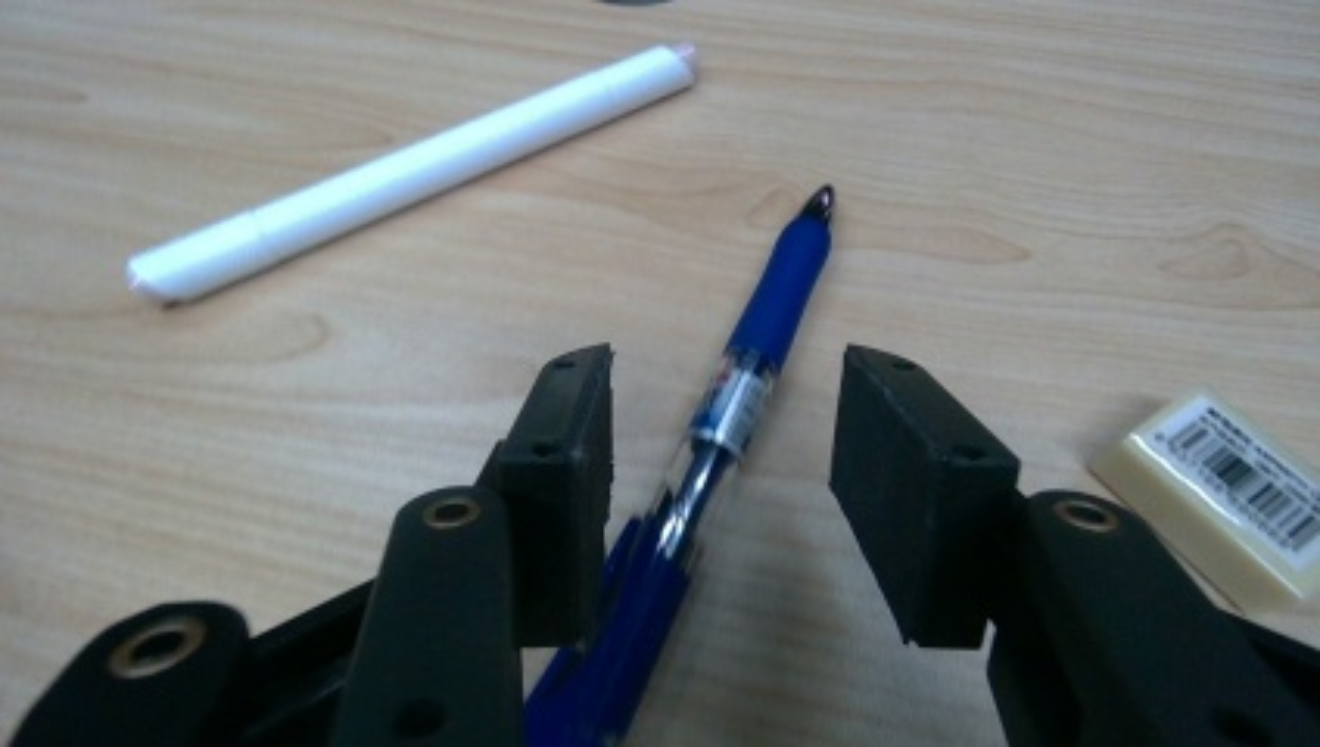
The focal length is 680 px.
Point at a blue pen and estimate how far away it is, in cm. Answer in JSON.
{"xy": [745, 375], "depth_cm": 12.5}
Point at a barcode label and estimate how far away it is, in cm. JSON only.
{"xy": [1231, 496], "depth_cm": 10.8}
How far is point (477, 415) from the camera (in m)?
0.134
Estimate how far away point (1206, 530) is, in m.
0.109
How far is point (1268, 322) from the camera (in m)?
0.142
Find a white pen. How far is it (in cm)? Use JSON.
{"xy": [412, 160], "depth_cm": 16.2}
